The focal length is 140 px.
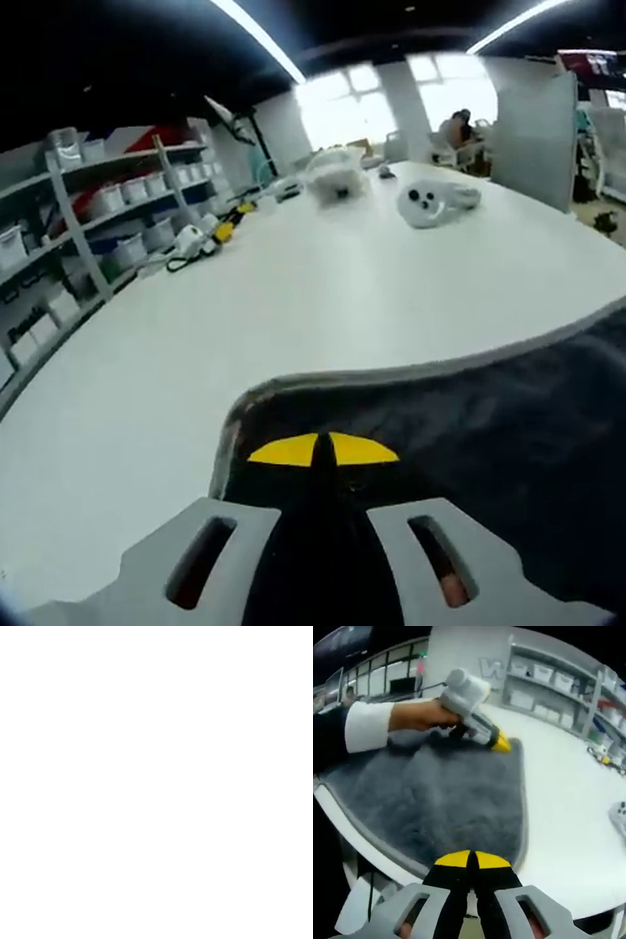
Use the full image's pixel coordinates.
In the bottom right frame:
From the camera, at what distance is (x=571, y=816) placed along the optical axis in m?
0.169

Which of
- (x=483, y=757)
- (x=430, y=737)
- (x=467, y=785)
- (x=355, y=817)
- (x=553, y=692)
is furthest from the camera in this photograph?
(x=553, y=692)

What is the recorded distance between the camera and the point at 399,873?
0.090m

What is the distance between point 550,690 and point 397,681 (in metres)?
3.507

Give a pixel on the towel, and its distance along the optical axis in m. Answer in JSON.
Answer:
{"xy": [440, 795], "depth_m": 0.161}

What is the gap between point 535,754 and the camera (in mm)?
323

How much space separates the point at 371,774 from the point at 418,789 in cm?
9.2

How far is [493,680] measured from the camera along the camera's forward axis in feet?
6.935

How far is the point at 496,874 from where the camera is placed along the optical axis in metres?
0.069

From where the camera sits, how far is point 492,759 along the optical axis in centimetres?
24.4

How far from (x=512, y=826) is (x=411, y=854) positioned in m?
0.106

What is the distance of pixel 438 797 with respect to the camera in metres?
0.158

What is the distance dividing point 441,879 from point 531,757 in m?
0.315

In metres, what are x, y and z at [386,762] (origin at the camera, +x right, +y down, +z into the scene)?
(-0.141, -0.035, 0.203)

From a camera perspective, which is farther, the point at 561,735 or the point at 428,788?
the point at 561,735

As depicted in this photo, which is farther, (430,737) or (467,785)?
(430,737)

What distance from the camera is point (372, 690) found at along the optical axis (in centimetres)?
295.0

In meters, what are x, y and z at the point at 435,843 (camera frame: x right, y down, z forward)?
(-0.031, 0.057, 0.117)
